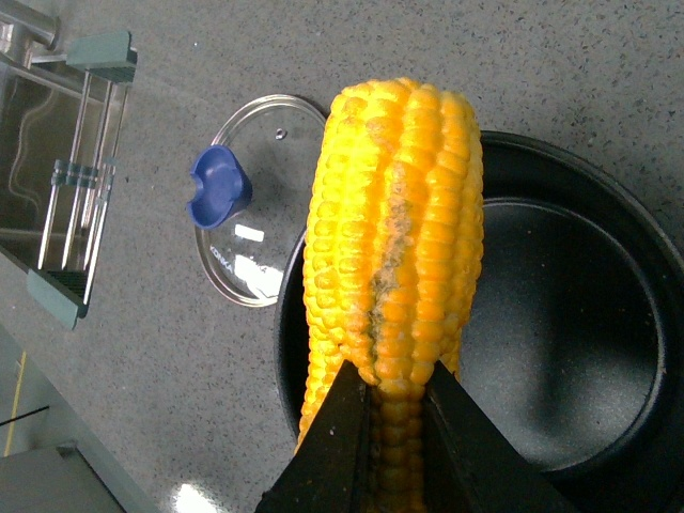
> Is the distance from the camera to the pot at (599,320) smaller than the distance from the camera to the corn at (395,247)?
no
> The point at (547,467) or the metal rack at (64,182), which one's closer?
The point at (547,467) is in front.
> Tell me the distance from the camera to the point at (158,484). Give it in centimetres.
The point at (158,484) sits about 41.3 cm away.
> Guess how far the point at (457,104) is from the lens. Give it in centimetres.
Somewhere near 9.4 cm.
